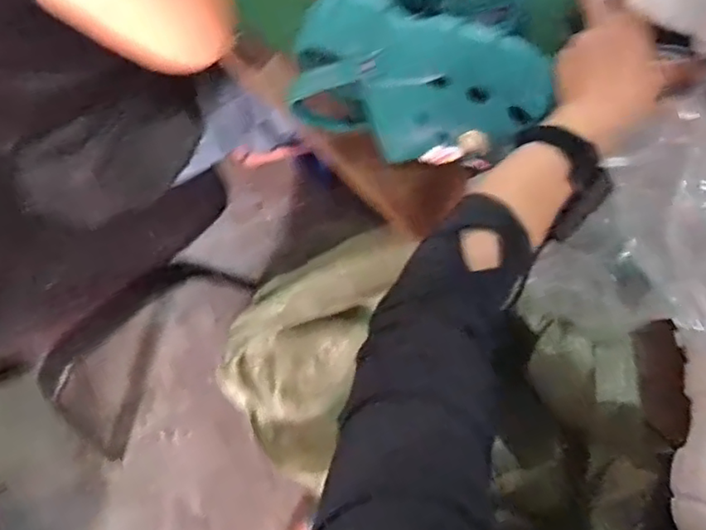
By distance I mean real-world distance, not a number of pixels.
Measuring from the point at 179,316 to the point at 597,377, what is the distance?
86.2 cm

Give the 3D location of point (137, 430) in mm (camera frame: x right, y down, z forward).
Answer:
(-383, 295, 1155)

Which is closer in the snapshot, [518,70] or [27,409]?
[518,70]

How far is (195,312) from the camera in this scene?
1211 mm

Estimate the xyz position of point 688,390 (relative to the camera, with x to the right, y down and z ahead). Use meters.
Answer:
(0.287, 0.107, 0.496)

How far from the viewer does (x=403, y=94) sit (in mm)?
524

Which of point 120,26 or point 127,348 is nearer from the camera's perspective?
point 120,26

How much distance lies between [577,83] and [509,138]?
7.2 centimetres

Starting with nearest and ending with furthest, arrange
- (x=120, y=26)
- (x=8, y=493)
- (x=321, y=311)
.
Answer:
1. (x=120, y=26)
2. (x=321, y=311)
3. (x=8, y=493)

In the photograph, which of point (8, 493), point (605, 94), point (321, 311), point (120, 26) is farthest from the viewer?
point (8, 493)

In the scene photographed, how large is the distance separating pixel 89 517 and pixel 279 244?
0.574 meters

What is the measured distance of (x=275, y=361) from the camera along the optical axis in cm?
64.5

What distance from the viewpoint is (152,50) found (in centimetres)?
55.5

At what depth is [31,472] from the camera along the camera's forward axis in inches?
43.91

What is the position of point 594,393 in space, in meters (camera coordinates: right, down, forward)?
(0.225, 0.119, 0.549)

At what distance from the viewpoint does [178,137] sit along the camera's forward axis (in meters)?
0.801

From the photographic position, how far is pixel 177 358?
47.32 inches

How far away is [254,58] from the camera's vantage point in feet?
2.122

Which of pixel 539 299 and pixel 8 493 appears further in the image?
pixel 8 493

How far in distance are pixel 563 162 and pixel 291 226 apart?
2.857ft

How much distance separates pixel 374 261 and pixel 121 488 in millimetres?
774

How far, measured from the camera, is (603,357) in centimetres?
54.1

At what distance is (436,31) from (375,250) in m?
0.212
